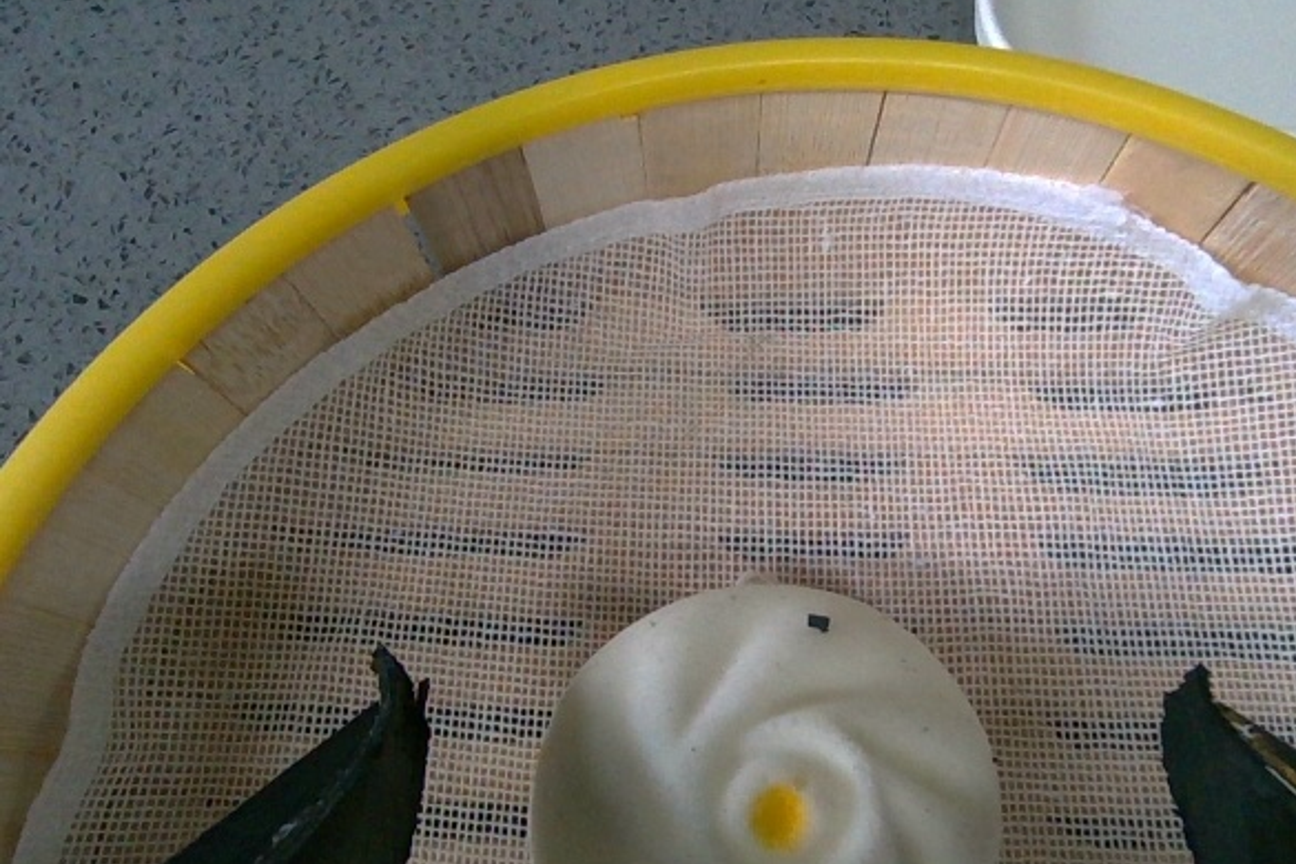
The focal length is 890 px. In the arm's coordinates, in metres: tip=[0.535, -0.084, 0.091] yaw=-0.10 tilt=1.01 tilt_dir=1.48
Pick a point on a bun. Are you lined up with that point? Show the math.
Bun: at (765, 840)
Where the gripper would land if lowered straight down: (785, 720)
Error right in the image ≈ -0.004 m
Error up in the image ≈ -0.014 m
Image right, in the arm's axes = (cos(yaw), sin(yaw)) = (cos(-0.10), sin(-0.10)) = (0.995, -0.100)
Image up, in the arm's axes = (-sin(yaw), cos(yaw)) = (0.100, 0.995)
Move = error right × image right + error up × image up = -0.004 × (0.995, -0.100) + (-0.014) × (0.100, 0.995) = (-0.005, -0.014) m
Goal = tip + move = (0.535, -0.084) + (-0.005, -0.014) = (0.530, -0.098) m
Distance to move = √((-0.005)² + (-0.014)²) = 0.015 m
Lined up (within 0.02 m)? 0.015 < 0.02, so yes
